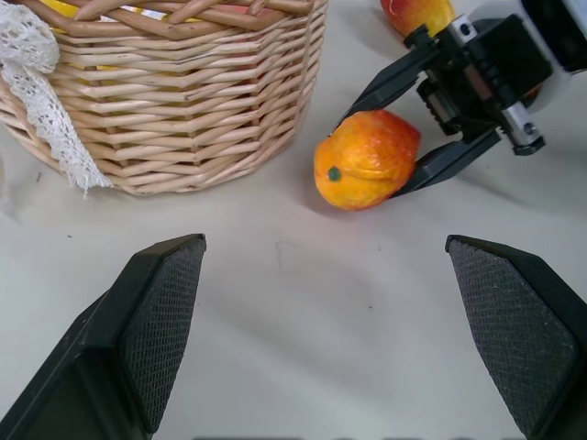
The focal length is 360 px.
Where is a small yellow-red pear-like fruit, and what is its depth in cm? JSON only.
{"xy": [366, 158], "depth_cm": 16.5}
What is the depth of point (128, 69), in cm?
14.0
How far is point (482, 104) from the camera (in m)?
0.189
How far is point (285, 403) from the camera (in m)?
0.142
